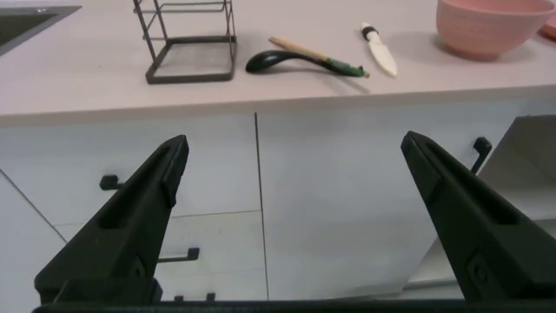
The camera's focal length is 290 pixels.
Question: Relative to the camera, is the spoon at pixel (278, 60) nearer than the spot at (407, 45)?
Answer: yep

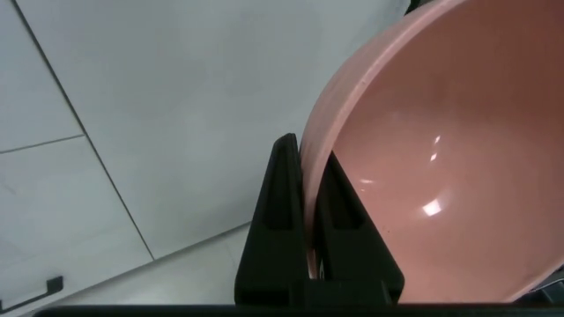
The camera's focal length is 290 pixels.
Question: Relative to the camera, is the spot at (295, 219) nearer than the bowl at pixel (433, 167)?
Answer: yep

